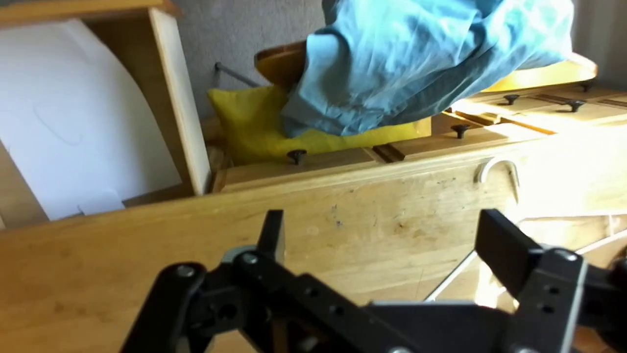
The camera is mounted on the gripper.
Question: Estimate the camera's range to the drawer @ (180, 98).
Answer: 0.463m.

Question: Compute the depth of the paper @ (84, 117) in camera coordinates.
Answer: 0.536m.

Question: What's the distance from my viewpoint to the yellow pillow @ (254, 128)?
Answer: 0.678m.

